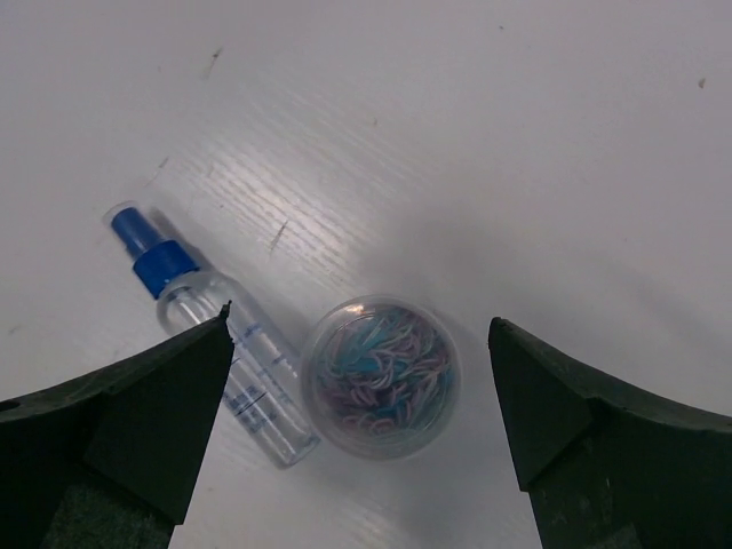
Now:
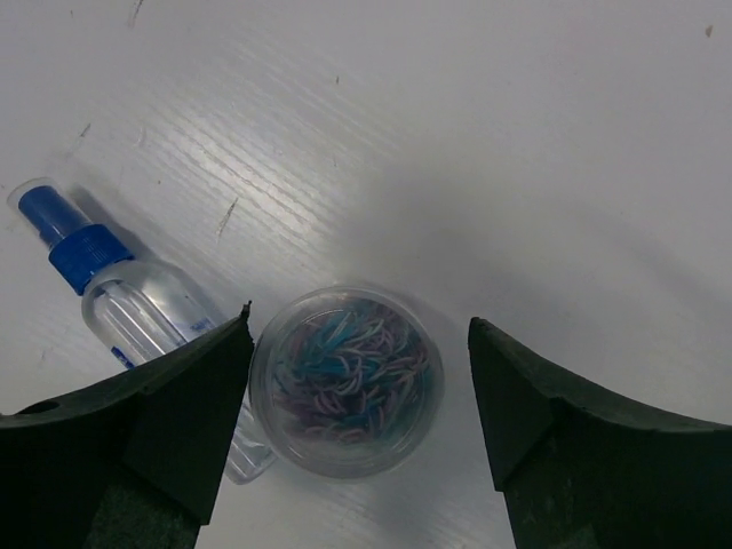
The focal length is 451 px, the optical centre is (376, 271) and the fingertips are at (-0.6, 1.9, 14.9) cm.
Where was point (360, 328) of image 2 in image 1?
[391, 333]
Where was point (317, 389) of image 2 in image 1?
[353, 384]
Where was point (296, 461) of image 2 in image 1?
[336, 444]
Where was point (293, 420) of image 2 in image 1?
[332, 410]
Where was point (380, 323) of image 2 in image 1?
[409, 328]
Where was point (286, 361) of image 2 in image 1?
[327, 361]
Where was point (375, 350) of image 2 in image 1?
[404, 352]
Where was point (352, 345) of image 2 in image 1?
[385, 347]
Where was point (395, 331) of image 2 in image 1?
[421, 336]
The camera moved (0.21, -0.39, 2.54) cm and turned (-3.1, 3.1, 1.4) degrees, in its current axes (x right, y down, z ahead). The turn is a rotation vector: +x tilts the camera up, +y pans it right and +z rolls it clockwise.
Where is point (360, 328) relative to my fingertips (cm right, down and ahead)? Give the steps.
Match in image 1: (391, 333)
Lens distortion: small
With the camera's turn undone = (391, 333) rotated by (3.1, -3.1, -1.4) degrees = (368, 308)
Shift in y = 308 - 328 = -20 px
Pixels from centre = 308 - 271 = 37 px
Depth = (focal length × move down - pixels from centre × move ahead) / shift = (451 × (-0.39) - 37 × 2.54) / (-20) = (-175.89 - 93.98) / (-20) = -269.87 / (-20) = 13.5 cm
Right of the camera = (x - centre x) × depth / focal length = (360 - 376) × 13.5 / 451 = -0.5 cm
Down from the camera = (y - centre y) × depth / focal length = (328 - 271) × 13.5 / 451 = 1.7 cm
Offset = (right, down, depth) - fingertips = (-0.5, 1.7, 13.5) - (-0.6, 1.9, 14.9) = (0.1, -0.2, -1.4) cm
Between the fingers? maybe
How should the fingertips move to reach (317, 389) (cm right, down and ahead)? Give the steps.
Match in image 1: (353, 384)
Lens distortion: small
With the camera's turn undone = (353, 384) rotated by (3.1, -3.1, -1.4) degrees = (331, 360)
Shift in y = 360 - 389 = -29 px
Pixels from centre = 360 - 271 = 89 px
Depth = (focal length × move down - pixels from centre × move ahead) / shift = (451 × (-0.39) - 89 × 2.54) / (-29) = (-175.89 - 226.06) / (-29) = -401.95 / (-29) = 13.9 cm
Right of the camera = (x - centre x) × depth / focal length = (317 - 376) × 13.9 / 451 = -1.8 cm
Down from the camera = (y - centre y) × depth / focal length = (389 - 271) × 13.9 / 451 = 3.6 cm
Offset = (right, down, depth) - fingertips = (-1.8, 3.6, 13.9) - (-0.6, 1.9, 14.9) = (-1.2, 1.7, -1.0) cm
Between the fingers? yes
